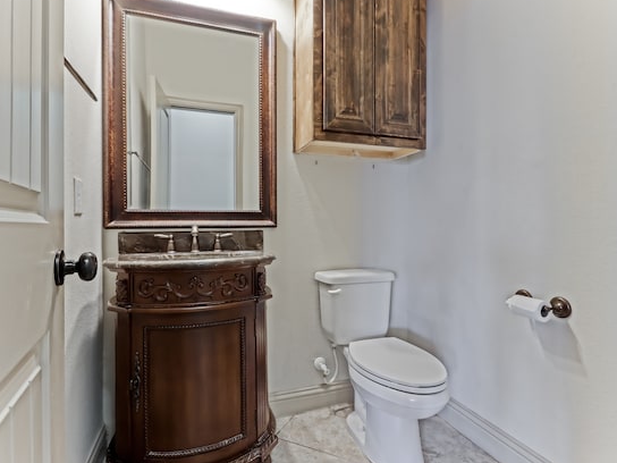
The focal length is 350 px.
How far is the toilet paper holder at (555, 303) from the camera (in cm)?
129.1
